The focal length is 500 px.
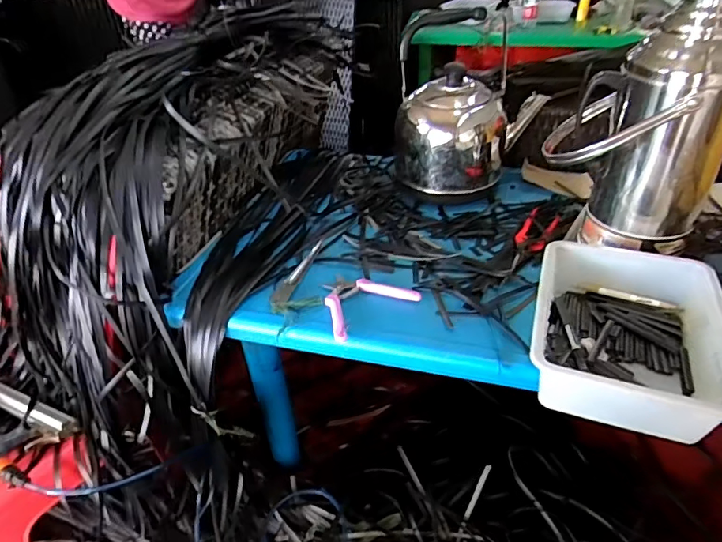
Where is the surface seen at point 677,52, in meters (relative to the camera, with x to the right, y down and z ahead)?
(0.390, -0.268, 0.623)

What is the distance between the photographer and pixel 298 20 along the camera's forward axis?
42.67 inches

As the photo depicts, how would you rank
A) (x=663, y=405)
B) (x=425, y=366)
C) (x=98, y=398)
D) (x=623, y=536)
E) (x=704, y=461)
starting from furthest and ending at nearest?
(x=704, y=461)
(x=623, y=536)
(x=98, y=398)
(x=425, y=366)
(x=663, y=405)

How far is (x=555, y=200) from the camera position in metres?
0.955

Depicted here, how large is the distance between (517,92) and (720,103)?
43.1 cm

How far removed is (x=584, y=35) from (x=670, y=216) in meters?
1.988

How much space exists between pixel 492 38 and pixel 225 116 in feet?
6.763

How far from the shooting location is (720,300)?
0.586m

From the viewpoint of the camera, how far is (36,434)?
72.7 centimetres

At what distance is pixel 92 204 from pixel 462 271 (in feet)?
1.750

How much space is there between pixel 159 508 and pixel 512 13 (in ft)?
8.318

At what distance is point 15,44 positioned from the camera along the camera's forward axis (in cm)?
165.1

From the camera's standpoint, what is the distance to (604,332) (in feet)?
2.102

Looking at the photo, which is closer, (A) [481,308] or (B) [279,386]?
(A) [481,308]

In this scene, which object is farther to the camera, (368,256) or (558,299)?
(368,256)

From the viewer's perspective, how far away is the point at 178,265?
31.15 inches

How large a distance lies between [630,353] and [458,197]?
45.4 centimetres

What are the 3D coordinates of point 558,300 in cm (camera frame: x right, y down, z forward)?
(27.8, 4.2, 69.2)

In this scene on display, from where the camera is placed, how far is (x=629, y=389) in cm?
48.2

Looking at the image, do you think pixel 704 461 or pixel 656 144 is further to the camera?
pixel 704 461

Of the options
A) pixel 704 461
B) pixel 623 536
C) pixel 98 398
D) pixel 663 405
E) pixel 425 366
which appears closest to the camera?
pixel 663 405

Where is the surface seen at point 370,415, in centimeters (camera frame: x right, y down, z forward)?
(2.3, 33.1, 112.0)

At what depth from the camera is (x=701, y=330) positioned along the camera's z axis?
59.4 cm
